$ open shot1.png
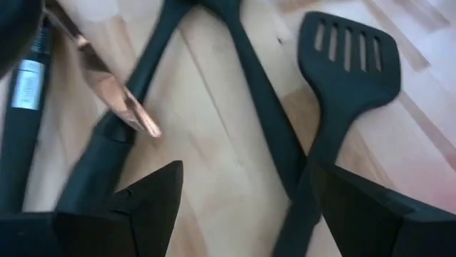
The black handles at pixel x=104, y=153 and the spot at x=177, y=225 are 7 cm apart.
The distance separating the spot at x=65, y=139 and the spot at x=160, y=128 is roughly 8 cm.
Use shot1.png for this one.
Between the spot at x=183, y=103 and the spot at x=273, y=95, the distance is 7 cm.
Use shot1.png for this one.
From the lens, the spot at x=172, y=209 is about 9 cm away.
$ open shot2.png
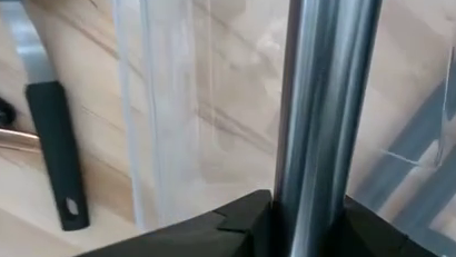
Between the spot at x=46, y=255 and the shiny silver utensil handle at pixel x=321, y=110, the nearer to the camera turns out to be the shiny silver utensil handle at pixel x=321, y=110.
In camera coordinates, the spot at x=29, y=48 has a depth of 28 cm.
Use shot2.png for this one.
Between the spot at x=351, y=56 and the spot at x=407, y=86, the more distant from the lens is the spot at x=407, y=86.
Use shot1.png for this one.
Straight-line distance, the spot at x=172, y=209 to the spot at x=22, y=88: 16 cm.
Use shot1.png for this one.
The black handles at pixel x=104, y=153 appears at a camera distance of 15 cm.
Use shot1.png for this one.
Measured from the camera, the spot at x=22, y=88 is 17 cm away.
